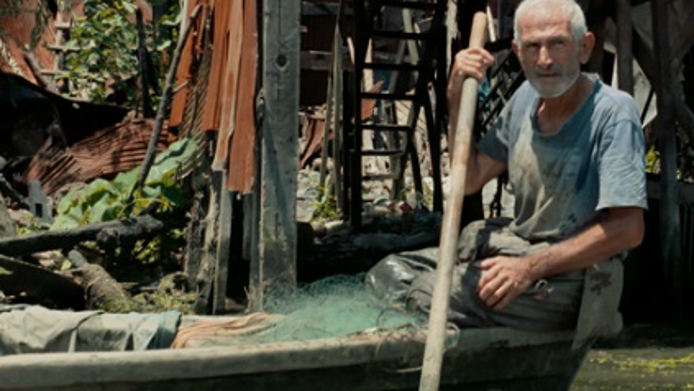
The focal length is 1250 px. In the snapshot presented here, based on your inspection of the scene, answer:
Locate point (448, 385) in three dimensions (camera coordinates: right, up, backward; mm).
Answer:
(382, -712, -4714)

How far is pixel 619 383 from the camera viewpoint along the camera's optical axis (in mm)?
5949

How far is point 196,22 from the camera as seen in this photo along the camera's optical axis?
865 centimetres

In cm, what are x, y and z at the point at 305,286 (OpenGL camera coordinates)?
(-19, -43, -591)

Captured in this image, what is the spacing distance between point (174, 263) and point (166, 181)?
0.63 metres

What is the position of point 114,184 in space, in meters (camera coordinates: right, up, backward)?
(-1.68, 0.08, -9.26)

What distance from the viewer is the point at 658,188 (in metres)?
8.73

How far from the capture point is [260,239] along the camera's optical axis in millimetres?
6183

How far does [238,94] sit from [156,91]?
6.44 m

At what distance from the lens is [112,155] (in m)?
10.8

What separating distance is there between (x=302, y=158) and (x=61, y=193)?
23.2ft

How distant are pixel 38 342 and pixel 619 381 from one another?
2.84 m

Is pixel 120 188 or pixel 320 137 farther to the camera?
pixel 320 137

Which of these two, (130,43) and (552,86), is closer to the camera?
(552,86)

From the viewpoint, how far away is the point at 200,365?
4.17 meters

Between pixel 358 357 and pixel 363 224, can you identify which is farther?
pixel 363 224

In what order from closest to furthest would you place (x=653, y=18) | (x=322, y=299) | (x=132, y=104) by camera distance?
(x=322, y=299)
(x=653, y=18)
(x=132, y=104)

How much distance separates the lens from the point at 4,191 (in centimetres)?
1107

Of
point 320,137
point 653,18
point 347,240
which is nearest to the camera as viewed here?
point 653,18

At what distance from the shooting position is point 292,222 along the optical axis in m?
6.11

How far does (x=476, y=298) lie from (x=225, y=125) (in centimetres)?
234

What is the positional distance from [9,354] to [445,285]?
1555 mm

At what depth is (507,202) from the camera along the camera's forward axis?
48.7ft
